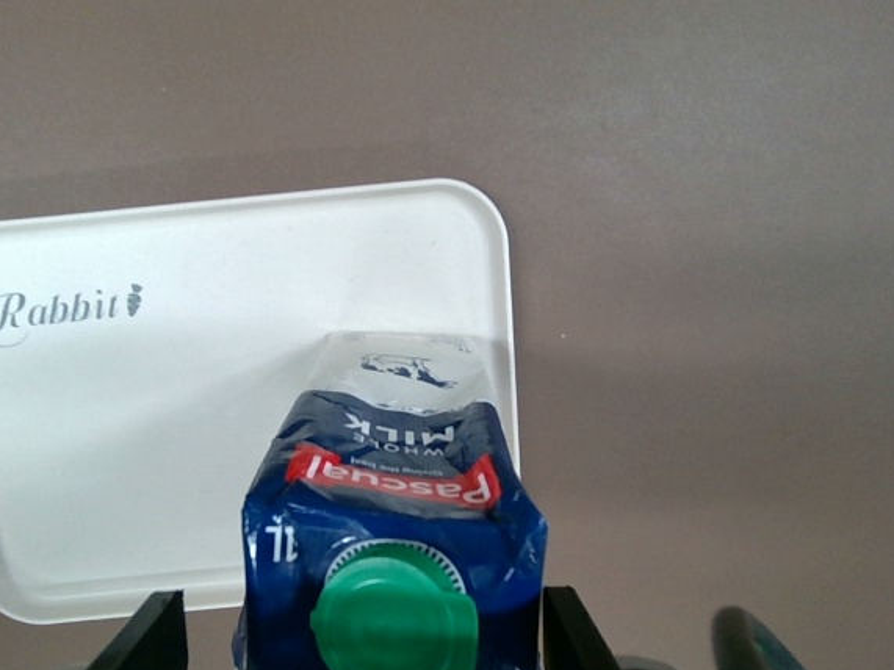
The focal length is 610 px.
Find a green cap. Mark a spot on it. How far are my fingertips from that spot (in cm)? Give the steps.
Where the fingertips would meet: pixel (364, 598), depth ≈ 16.4 cm
Green cap: pixel (392, 622), depth ≈ 12.7 cm
Forward = object depth - fingertip depth = 12.7 - 16.4 = -3.7 cm
Right of the fingertips ≈ 0.8 cm
Down from the fingertips ≈ -0.9 cm
Straight-line distance = √(forward² + right² + down²) = √((-3.7)² + 0.8² + (-0.9)²) = 3.9 cm
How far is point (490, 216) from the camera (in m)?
0.305
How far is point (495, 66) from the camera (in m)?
0.296
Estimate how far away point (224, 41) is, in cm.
29.0
